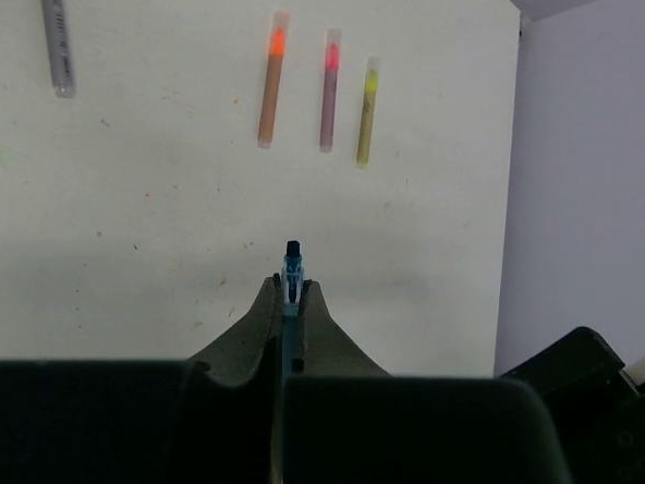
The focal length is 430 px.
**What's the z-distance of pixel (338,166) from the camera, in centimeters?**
Maybe 43.5 centimeters.

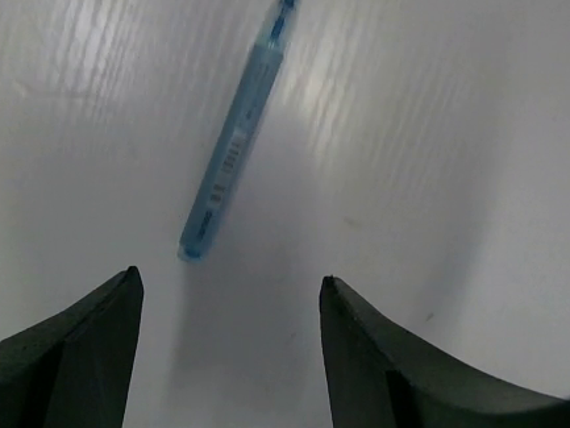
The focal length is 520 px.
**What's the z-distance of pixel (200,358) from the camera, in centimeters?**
Maybe 21.0 centimeters.

